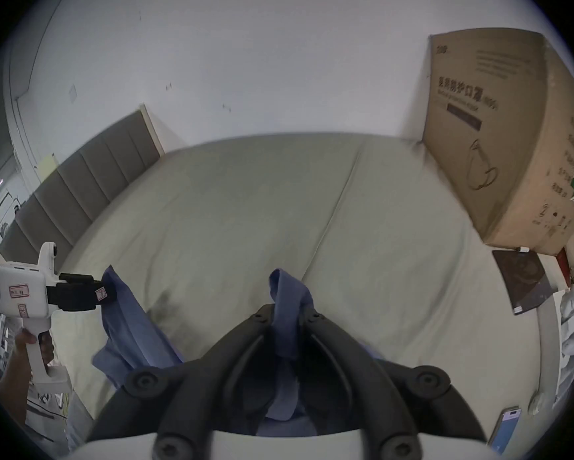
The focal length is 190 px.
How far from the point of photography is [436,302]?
0.228 metres

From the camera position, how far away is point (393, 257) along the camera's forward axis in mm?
301

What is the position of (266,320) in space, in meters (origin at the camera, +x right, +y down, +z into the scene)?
(-0.011, 0.048, 0.092)

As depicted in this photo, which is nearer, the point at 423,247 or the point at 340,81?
the point at 423,247

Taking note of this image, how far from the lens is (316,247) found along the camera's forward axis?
341 millimetres

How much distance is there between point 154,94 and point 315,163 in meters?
1.088

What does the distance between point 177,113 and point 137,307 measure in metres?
1.092

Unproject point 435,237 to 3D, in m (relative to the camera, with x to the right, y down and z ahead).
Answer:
(0.309, 0.015, 0.312)

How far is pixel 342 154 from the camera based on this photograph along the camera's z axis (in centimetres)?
58.2

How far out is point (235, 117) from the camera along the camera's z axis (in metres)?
0.813

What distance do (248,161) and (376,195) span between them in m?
0.444

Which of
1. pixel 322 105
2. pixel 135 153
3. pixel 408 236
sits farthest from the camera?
pixel 135 153

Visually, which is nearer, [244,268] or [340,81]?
[244,268]

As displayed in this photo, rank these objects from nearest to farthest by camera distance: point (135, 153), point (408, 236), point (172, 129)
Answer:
1. point (408, 236)
2. point (135, 153)
3. point (172, 129)

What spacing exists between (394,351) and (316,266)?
7.33 inches

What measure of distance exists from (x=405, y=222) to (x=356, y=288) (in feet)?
0.631

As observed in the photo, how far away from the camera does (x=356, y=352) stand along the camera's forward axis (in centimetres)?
6.2

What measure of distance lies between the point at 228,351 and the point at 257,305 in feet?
0.744

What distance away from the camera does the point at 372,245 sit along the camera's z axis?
1.070ft

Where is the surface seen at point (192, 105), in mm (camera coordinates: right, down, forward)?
(-514, -674, 792)

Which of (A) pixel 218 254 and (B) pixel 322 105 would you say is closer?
(A) pixel 218 254

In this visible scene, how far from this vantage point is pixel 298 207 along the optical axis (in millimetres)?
423

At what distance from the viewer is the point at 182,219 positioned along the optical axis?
46.1 centimetres
